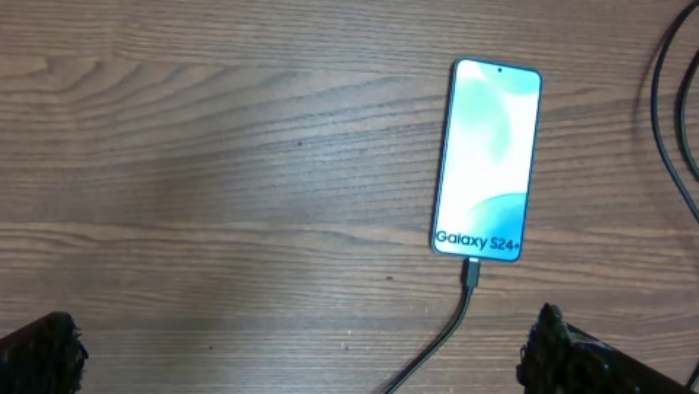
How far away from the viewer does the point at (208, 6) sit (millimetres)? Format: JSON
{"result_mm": 353}
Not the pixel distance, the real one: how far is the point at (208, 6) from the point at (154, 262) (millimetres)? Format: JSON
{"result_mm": 202}
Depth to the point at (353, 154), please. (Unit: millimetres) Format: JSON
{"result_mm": 379}
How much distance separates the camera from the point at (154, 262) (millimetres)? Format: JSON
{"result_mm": 352}
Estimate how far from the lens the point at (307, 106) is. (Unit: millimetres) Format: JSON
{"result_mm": 370}
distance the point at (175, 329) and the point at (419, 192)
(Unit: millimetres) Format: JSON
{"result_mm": 220}
